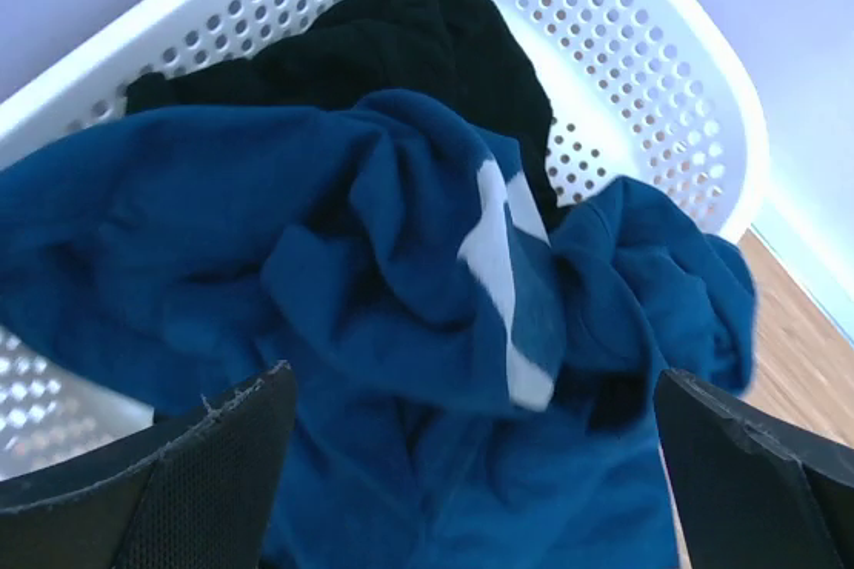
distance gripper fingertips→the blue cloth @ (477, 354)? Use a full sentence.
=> The Euclidean distance from the gripper fingertips to the blue cloth is 1.0 inches.
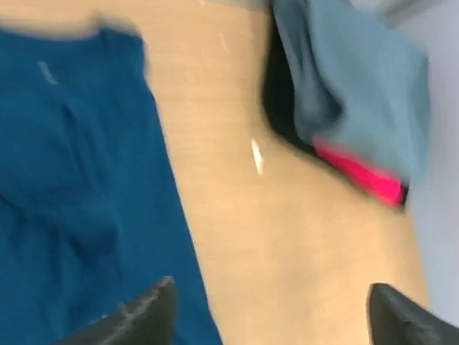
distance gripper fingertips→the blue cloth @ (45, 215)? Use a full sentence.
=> The Euclidean distance from the gripper fingertips to the blue cloth is 11.2 inches.
